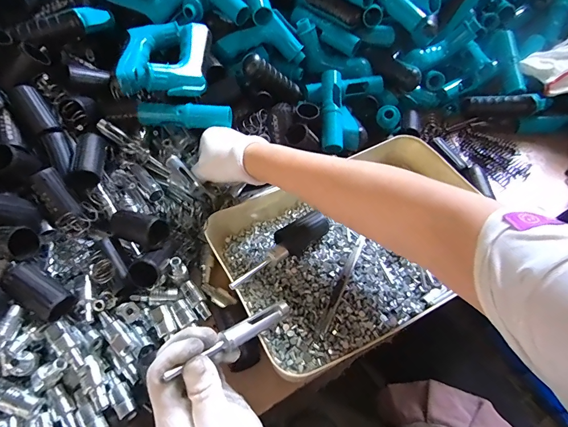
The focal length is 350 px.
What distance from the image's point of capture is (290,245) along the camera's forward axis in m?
0.408

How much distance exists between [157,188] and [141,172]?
0.123ft

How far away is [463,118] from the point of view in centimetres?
60.7

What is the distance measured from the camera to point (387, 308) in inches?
14.54

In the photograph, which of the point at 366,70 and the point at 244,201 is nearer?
the point at 244,201

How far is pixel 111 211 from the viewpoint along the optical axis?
44.0cm

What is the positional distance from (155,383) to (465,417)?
1.392 ft

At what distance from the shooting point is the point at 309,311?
14.67 inches

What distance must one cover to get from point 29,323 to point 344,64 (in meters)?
0.534

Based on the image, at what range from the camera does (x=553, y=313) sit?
20.8 cm

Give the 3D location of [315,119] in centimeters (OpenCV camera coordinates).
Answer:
(4.3, -13.2, 49.5)

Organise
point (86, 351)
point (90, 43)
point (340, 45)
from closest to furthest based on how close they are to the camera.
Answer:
point (86, 351) → point (90, 43) → point (340, 45)

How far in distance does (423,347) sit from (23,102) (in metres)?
0.837

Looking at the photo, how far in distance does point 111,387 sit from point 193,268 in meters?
0.151

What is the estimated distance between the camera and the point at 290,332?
0.355 metres

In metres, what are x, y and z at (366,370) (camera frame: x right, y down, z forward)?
(0.198, 0.378, 0.857)

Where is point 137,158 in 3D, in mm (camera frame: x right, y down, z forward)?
(-198, -74, 472)

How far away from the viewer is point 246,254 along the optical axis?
0.446 meters

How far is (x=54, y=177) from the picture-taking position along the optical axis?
40.4cm

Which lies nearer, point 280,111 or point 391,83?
point 280,111

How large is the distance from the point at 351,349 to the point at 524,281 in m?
0.172

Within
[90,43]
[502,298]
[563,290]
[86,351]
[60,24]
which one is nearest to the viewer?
[563,290]

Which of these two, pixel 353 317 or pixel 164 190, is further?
pixel 164 190
